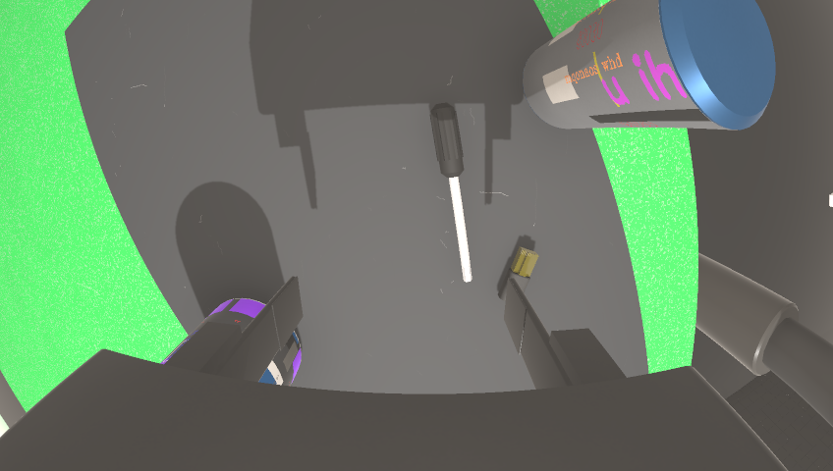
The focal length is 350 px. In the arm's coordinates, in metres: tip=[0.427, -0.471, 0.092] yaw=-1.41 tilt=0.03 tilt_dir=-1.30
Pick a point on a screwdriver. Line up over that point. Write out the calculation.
Screwdriver: at (452, 170)
Where the gripper would land: (404, 258)
Offset right in the image ≈ 0.027 m
Offset up in the image ≈ 0.054 m
Image right, in the arm's axes = (cos(yaw), sin(yaw)) = (cos(-1.41), sin(-1.41)) = (0.160, -0.987)
Image up, in the arm's axes = (-sin(yaw), cos(yaw)) = (0.987, 0.160)
Move = offset right × image right + offset up × image up = 0.027 × (0.160, -0.987) + 0.054 × (0.987, 0.160) = (0.058, -0.018) m
New position = tip + move = (0.427, -0.471) + (0.058, -0.018) = (0.485, -0.489) m
Length of the move = √(0.058² + (-0.018)²) = 0.061 m
Lined up before moving (within 0.02 m)? 0.061 ≥ 0.02, so no
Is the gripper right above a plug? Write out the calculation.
Plug: at (520, 270)
Where the gripper would land: (404, 258)
Offset right in the image ≈ 0.070 m
Offset up in the image ≈ -0.005 m
Image right, in the arm's axes = (cos(yaw), sin(yaw)) = (cos(-1.41), sin(-1.41)) = (0.160, -0.987)
Image up, in the arm's axes = (-sin(yaw), cos(yaw)) = (0.987, 0.160)
Move = offset right × image right + offset up × image up = 0.070 × (0.160, -0.987) + (-0.005) × (0.987, 0.160) = (0.006, -0.070) m
New position = tip + move = (0.427, -0.471) + (0.006, -0.070) = (0.433, -0.541) m
Length of the move = √(0.006² + (-0.070)²) = 0.070 m
Lined up (within 0.02 m)? 0.070 ≥ 0.02, so no
